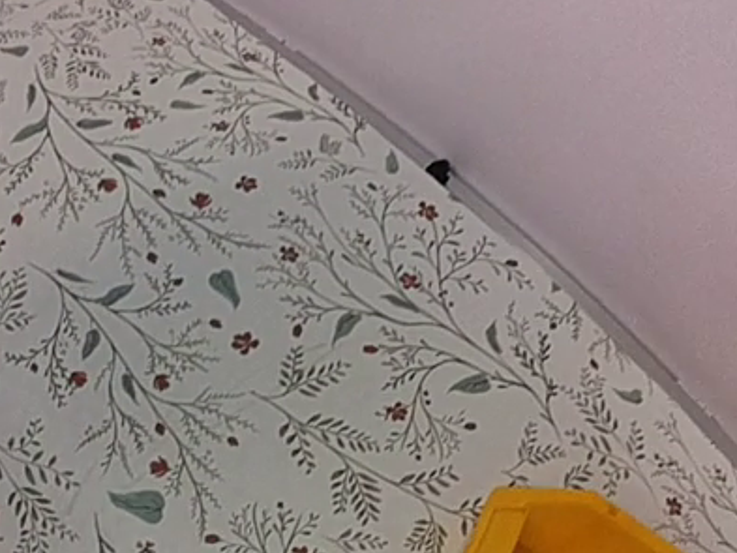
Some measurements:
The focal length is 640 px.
Operator: What depth would a depth sensor at the camera report for the surface at (205, 8)?
[1] 1214 mm [2] 4515 mm [3] 630 mm [4] 2341 mm
Robot: [3] 630 mm
Operator: What depth would a depth sensor at the camera report for the surface at (287, 478)?
[1] 91 mm [2] 712 mm [3] 359 mm [4] 181 mm
Robot: [3] 359 mm
Operator: What depth would a depth sensor at the camera report for the surface at (595, 250)?
[1] 504 mm [2] 740 mm
Robot: [1] 504 mm
